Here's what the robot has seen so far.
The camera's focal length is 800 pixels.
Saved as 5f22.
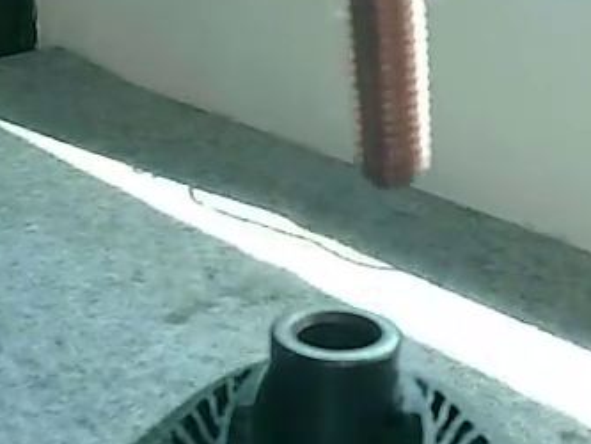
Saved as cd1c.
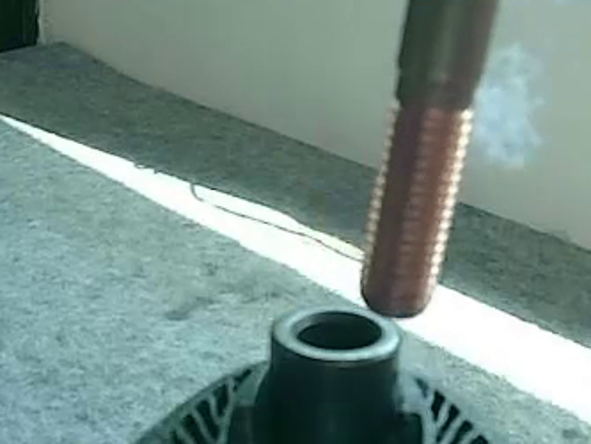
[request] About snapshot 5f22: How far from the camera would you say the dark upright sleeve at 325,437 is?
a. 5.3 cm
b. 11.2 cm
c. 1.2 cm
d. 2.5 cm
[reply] b
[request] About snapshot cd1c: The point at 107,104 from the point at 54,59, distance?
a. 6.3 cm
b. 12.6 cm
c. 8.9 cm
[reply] b
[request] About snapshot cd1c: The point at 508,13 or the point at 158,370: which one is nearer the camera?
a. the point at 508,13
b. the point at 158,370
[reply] b
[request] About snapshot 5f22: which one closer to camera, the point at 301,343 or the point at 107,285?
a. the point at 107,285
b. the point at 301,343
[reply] b
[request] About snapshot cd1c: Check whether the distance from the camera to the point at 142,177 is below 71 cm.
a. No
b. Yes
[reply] b
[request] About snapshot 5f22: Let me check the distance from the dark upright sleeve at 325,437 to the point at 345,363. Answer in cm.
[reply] 1.2 cm.
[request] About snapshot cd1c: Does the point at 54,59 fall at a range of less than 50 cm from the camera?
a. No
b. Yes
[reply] a
